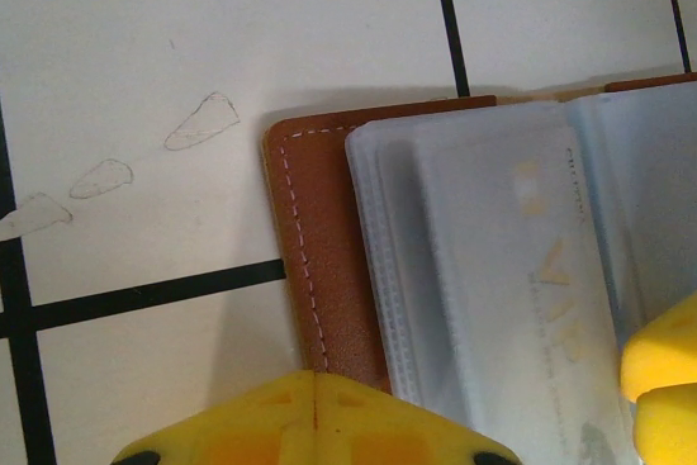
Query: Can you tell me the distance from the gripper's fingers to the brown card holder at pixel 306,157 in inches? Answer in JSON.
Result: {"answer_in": 1.8}
